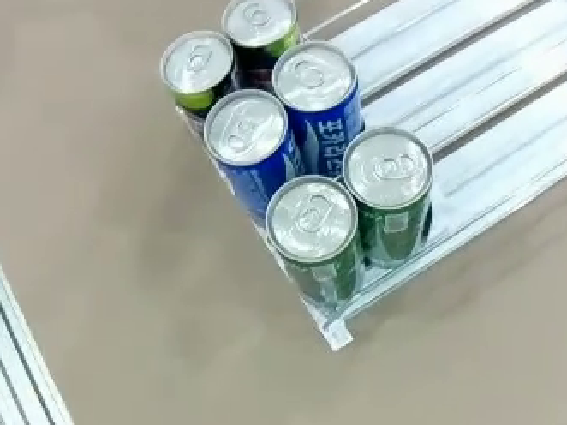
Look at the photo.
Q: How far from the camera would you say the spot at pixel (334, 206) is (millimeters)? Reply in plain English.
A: The z-distance from the camera to the spot at pixel (334, 206) is 347 millimeters.
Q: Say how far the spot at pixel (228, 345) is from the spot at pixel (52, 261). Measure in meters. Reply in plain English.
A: distance from the spot at pixel (228, 345) to the spot at pixel (52, 261) is roughly 0.18 meters
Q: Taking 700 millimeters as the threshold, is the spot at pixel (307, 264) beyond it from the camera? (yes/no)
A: No
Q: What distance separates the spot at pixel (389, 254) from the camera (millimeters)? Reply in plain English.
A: Along the camera's viewing axis, the spot at pixel (389, 254) is 419 millimeters out.
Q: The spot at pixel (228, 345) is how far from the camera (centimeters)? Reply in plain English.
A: From the viewpoint of this photo, the spot at pixel (228, 345) is 47 centimeters away.
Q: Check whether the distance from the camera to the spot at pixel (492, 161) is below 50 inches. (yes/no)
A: Yes
